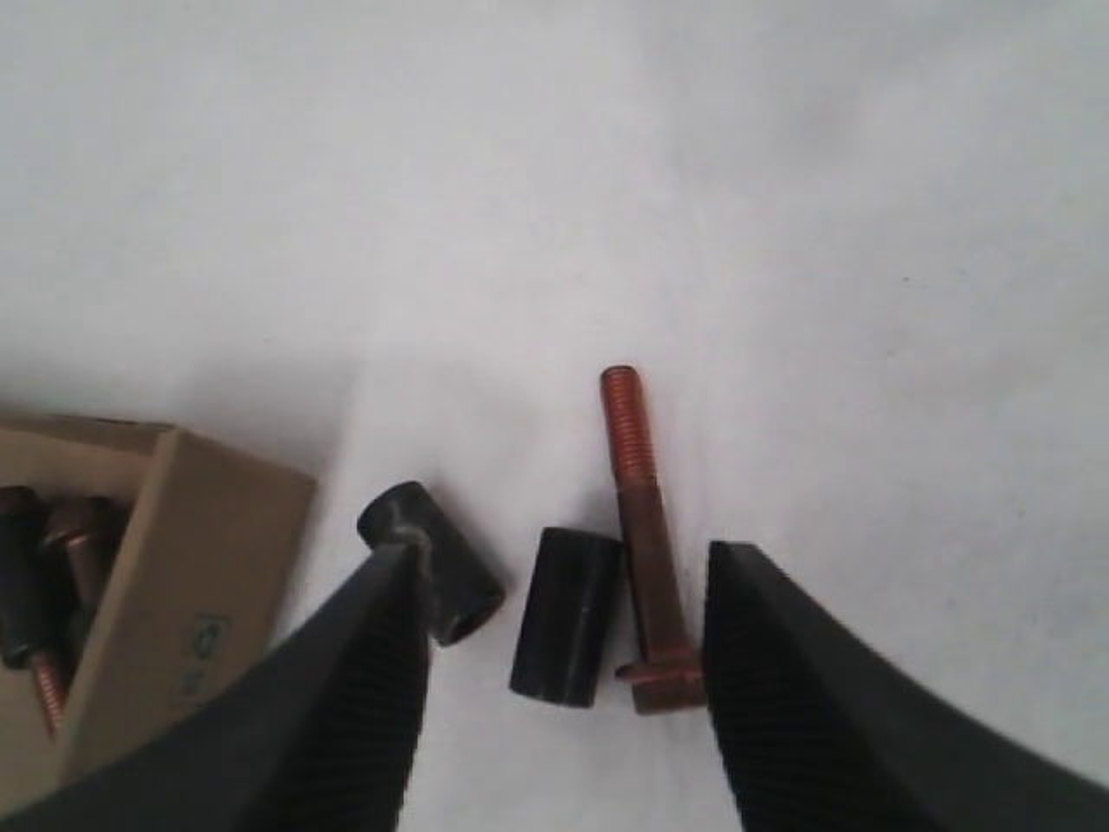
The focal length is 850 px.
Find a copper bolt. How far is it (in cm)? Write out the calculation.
Location: (645, 539)
Opposite edges: (618, 366), (665, 711)
Apparent size = √((665 − 618)² + (711 − 366)²) = 348 px
Physical size ≈ 7.6 cm
Distance = focal length × physical size / apparent size = 850 × 7.6 / 348 = 18.6 cm
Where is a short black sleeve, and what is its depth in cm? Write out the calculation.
Location: (570, 614)
Opposite edges: (549, 703), (588, 530)
Apparent size = √((588 − 549)² + (703 − 530)²) = 177 px
Physical size ≈ 3.6 cm
Distance = focal length × physical size / apparent size = 850 × 3.6 / 177 = 17.3 cm
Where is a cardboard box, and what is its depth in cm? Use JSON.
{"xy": [200, 591], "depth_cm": 18.0}
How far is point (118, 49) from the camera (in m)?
0.282
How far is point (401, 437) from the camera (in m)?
0.217
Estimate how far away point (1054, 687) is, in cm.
16.9
